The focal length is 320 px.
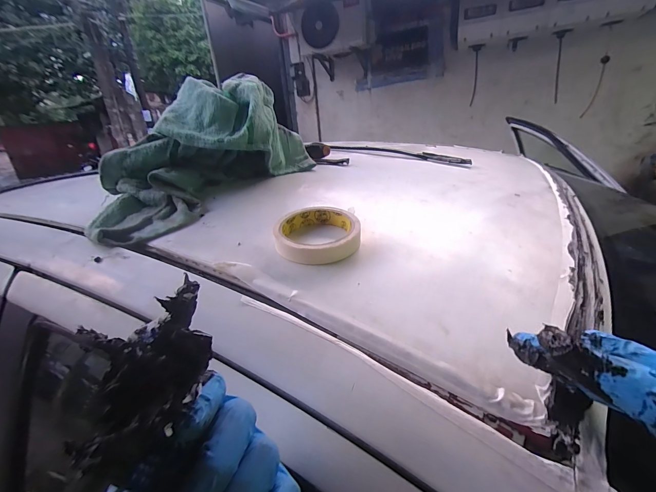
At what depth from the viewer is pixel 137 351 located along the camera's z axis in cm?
14.2

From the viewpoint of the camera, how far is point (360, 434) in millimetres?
201

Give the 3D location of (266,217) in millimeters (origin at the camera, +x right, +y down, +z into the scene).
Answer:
(-80, -37, 412)

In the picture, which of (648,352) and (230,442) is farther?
(648,352)

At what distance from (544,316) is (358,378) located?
0.169 meters

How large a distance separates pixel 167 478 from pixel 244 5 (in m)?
2.824

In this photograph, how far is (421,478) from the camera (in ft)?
0.614

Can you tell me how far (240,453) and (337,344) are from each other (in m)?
0.098

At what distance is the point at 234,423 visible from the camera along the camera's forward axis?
157 millimetres

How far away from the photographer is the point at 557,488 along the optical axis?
0.550 ft

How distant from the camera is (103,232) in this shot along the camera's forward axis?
373 millimetres

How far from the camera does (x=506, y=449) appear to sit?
0.592 feet

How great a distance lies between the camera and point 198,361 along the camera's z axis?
14.5 cm

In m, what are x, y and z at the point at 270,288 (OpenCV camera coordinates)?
(-0.053, 0.040, 0.292)

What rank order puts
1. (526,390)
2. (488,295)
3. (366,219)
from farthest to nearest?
(366,219), (488,295), (526,390)

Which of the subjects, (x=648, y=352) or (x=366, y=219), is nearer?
(x=648, y=352)

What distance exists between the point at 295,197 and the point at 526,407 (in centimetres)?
36.4

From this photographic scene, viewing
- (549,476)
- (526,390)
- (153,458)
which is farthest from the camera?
(526,390)

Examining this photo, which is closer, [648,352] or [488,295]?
[648,352]

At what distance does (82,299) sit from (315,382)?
0.283 metres

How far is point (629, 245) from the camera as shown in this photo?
0.408 m

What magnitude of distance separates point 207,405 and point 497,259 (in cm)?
30.1

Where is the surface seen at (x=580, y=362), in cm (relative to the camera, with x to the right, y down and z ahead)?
(11.3, 5.2, 14.2)
